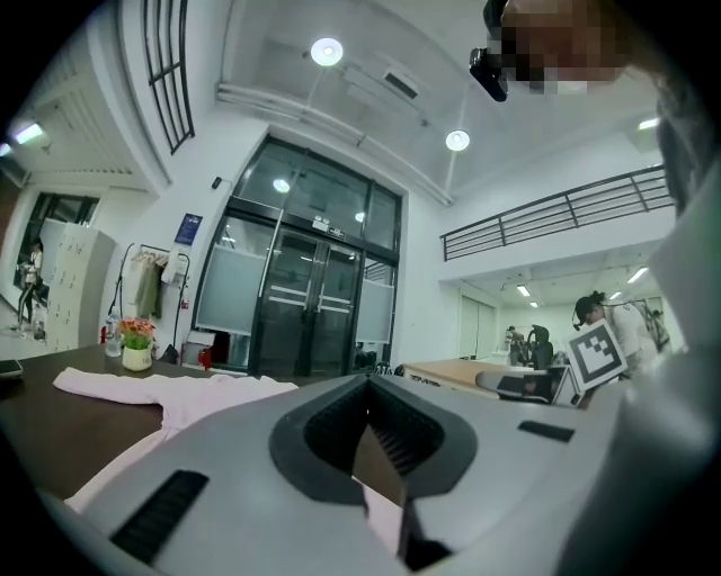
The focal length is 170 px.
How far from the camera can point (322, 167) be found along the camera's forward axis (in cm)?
314.1

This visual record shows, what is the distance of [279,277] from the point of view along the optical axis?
251.7cm

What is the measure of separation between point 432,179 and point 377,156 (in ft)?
6.33

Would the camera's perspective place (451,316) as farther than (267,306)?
Yes

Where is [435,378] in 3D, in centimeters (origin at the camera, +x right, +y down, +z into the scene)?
(52.9, 65.0, 111.9)

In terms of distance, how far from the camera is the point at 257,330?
2.25 meters

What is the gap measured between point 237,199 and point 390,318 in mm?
3590

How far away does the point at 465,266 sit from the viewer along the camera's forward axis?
3.44 meters

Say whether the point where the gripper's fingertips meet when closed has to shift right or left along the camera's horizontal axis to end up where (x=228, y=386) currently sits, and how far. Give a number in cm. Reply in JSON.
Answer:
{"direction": "left", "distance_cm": 50.7}

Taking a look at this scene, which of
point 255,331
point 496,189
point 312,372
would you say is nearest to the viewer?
point 255,331

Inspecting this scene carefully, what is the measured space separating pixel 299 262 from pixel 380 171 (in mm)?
2795

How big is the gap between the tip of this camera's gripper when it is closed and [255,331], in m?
2.69

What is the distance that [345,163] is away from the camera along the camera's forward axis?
3.28 meters

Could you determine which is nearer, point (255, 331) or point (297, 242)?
point (255, 331)

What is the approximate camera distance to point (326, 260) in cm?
292.7

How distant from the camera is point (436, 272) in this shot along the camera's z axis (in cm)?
398.7

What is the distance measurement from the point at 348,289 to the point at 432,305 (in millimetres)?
2010

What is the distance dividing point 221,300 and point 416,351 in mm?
3628

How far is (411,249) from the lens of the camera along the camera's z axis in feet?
11.97

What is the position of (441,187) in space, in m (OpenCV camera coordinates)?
(2.241, -2.993, 4.241)

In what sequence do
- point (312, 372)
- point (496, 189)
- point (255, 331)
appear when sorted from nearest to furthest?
1. point (255, 331)
2. point (312, 372)
3. point (496, 189)

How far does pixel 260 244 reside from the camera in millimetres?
2441

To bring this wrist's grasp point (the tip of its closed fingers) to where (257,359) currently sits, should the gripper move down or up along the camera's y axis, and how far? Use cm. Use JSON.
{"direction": "down", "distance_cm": 98.0}

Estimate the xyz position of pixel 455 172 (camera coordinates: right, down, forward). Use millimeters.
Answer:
(2533, -3250, 3800)

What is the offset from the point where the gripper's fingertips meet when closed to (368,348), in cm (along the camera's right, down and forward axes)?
(10.0, 108.5, 313.9)

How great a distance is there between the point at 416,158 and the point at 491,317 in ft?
20.19

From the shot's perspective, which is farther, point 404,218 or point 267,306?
point 404,218
